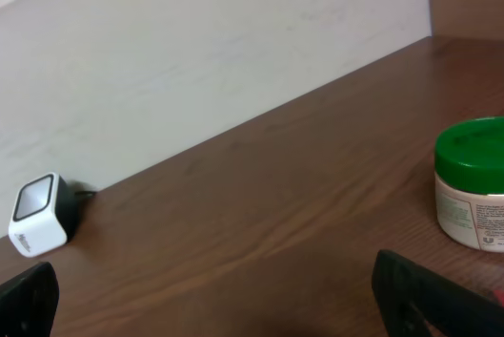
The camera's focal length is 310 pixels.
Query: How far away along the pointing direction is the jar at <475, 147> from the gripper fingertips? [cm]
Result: 13.4 centimeters.
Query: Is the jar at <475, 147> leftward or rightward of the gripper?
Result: Right.
